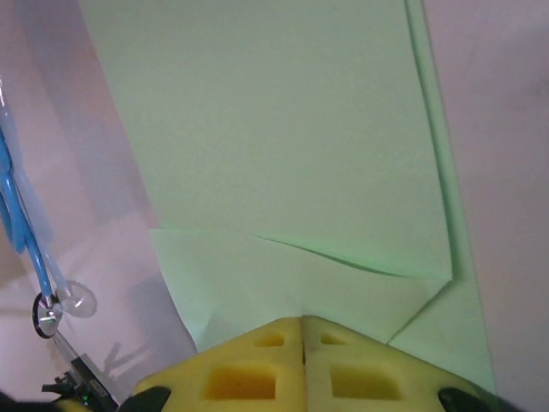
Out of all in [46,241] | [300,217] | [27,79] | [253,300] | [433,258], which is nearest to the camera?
[433,258]

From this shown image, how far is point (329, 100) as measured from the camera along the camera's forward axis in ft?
0.206

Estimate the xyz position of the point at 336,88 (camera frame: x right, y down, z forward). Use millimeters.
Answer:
(9, -17, 61)

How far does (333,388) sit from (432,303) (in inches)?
0.91

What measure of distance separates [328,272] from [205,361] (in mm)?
26

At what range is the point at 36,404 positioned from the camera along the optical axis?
0.372 ft

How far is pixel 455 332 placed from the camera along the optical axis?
62mm

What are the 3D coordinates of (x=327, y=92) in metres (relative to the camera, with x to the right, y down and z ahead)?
(0.008, -0.017, 0.063)

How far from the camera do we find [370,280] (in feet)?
0.232

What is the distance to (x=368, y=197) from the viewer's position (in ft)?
0.212

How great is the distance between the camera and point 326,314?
8.6cm

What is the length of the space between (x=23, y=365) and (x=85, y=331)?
374 mm

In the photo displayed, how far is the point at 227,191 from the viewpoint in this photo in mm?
96

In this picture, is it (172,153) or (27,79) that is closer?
(172,153)

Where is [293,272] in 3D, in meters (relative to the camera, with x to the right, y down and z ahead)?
(0.004, 0.013, 0.087)

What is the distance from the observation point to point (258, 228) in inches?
3.62

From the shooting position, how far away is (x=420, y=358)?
0.235 feet

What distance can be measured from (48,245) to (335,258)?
35.2 cm

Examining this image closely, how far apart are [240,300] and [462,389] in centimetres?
6.0

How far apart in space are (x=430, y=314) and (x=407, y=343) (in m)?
0.010

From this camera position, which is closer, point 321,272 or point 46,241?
point 321,272

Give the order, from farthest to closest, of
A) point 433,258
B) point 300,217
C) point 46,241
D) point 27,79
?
point 46,241 > point 27,79 > point 300,217 > point 433,258

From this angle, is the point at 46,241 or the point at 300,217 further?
the point at 46,241
